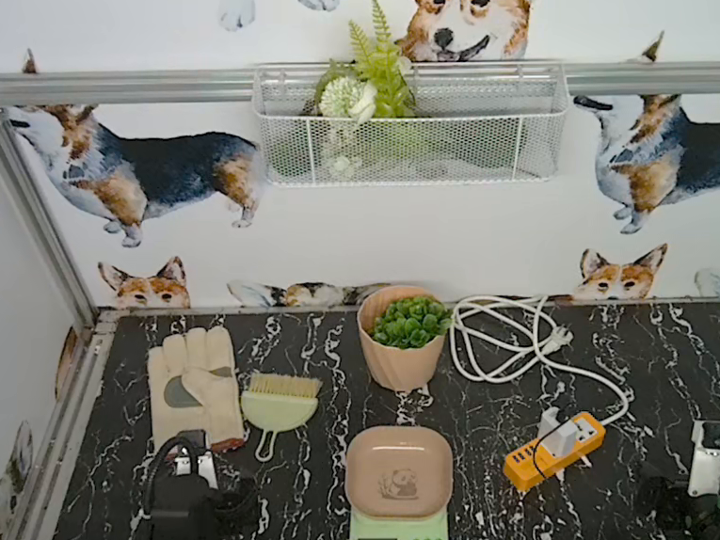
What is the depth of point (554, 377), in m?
1.146
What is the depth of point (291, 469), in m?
1.037
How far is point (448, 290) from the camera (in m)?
1.262
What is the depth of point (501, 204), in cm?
112.8
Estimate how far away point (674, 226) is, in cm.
116.1
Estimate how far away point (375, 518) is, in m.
0.928
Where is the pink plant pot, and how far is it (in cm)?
(409, 371), 108.0 cm
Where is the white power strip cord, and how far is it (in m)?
(492, 337), 1.150 m
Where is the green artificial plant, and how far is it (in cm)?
(405, 324), 102.7 cm
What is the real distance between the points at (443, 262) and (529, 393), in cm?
27.8
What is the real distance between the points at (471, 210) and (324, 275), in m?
0.283
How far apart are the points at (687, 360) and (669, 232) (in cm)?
21.5
